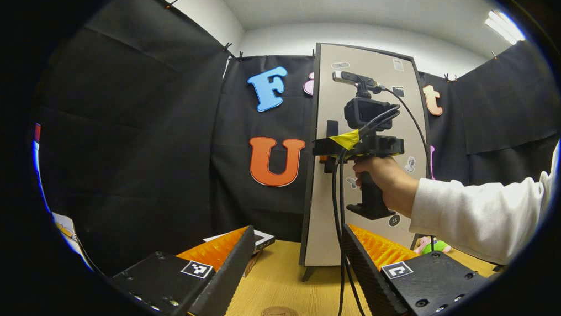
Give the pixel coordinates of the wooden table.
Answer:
[284, 280]

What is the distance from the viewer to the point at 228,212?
940 millimetres

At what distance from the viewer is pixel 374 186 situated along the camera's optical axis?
0.260 meters

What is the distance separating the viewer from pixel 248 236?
139 mm

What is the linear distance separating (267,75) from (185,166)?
81.3 centimetres

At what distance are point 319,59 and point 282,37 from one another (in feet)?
4.355

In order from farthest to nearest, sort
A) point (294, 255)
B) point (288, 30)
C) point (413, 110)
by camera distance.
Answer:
point (288, 30), point (294, 255), point (413, 110)

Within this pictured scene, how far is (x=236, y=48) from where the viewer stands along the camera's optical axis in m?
1.481

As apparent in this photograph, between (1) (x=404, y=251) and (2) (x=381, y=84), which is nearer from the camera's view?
(1) (x=404, y=251)

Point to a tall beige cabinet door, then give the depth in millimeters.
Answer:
(326, 222), 435 millimeters

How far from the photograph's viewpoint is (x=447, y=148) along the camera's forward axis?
0.750 metres

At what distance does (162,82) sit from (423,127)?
112.6 centimetres

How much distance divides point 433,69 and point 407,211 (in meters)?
1.688

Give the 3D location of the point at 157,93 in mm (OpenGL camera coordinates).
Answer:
(-619, 342, -658)

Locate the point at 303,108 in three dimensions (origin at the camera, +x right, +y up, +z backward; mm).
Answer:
(127, 326, -972)

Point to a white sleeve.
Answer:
[476, 214]

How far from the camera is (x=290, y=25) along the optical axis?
140.3 centimetres

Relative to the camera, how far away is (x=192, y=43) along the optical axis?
0.746m

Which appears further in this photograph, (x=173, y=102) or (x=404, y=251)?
(x=173, y=102)

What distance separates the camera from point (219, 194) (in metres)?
0.947

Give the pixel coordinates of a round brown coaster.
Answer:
(279, 315)
